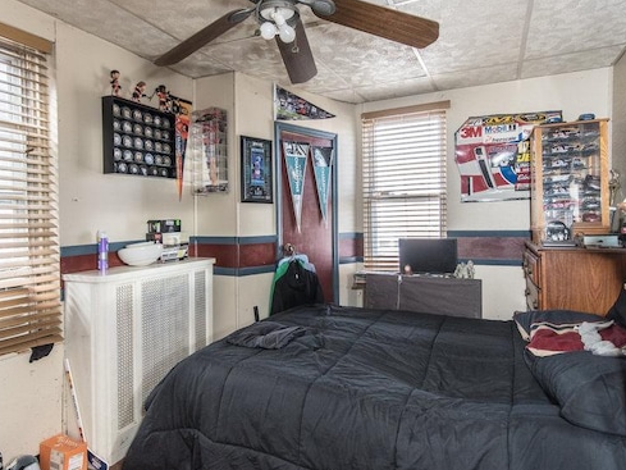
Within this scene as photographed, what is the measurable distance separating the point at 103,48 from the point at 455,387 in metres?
2.84

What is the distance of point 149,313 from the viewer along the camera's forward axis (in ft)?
8.12

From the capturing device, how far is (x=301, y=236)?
12.5 ft

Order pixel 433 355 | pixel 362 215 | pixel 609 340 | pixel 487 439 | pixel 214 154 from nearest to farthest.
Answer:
pixel 487 439, pixel 609 340, pixel 433 355, pixel 214 154, pixel 362 215

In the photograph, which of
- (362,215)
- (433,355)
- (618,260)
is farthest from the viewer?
(362,215)

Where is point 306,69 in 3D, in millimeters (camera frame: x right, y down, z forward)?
(-37, -935, 2261)

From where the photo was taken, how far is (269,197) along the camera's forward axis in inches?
136

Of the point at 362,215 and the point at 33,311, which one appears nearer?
the point at 33,311

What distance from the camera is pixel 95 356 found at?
2.20 metres

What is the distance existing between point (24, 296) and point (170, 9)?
176cm

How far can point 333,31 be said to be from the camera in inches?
99.2

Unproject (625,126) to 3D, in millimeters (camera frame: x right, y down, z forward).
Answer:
(2236, -781, 2917)

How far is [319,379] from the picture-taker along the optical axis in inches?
67.6

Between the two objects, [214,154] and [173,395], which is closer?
[173,395]

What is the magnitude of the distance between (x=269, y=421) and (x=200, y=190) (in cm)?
212

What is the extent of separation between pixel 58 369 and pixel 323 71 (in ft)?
9.07

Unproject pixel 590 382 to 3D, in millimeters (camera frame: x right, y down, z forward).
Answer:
(934, 494, 1378)

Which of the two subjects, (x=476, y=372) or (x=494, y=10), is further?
(x=494, y=10)

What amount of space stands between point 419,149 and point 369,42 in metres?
1.53

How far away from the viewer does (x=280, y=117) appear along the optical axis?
355 centimetres

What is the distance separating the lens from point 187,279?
110 inches

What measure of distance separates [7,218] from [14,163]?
33 cm

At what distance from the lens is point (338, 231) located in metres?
4.19
